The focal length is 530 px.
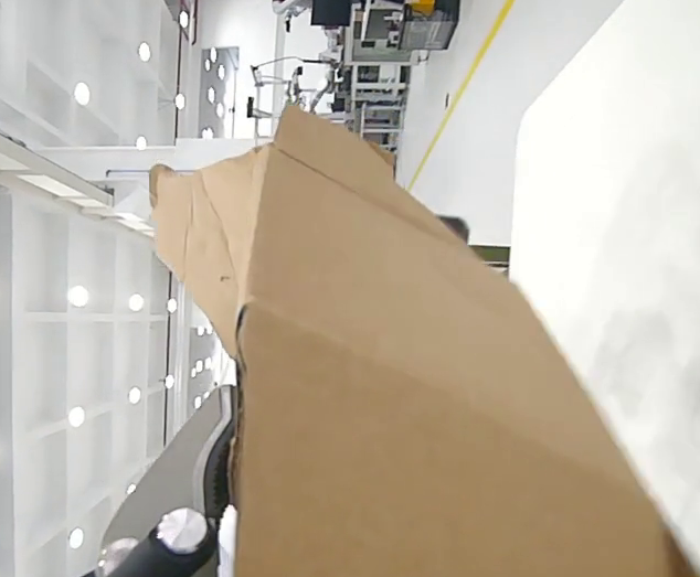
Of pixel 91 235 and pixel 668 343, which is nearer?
pixel 668 343

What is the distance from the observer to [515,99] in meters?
2.57

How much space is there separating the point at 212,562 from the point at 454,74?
3.88 metres

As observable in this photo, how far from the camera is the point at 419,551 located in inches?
2.62

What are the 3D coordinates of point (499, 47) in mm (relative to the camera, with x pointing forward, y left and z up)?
(2788, -691, 1134)

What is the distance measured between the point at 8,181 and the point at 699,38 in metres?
5.68

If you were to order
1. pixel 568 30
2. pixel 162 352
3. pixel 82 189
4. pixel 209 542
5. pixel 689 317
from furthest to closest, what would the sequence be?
pixel 162 352 > pixel 82 189 > pixel 568 30 > pixel 689 317 > pixel 209 542

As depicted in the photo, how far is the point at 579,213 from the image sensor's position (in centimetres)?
51.5

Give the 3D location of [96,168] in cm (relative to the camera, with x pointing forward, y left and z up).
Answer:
(572.8, 281.5, 136.5)

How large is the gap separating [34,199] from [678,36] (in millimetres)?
6190

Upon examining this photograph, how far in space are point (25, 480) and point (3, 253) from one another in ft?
7.53

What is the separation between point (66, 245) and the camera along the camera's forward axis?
5794 mm

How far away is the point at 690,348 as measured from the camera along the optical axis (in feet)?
1.12

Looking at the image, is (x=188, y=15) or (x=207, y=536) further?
(x=188, y=15)

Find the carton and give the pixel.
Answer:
(413, 442)

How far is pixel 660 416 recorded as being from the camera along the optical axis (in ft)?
1.18

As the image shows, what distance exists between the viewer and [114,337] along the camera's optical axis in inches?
258.85

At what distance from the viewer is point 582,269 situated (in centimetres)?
49.8
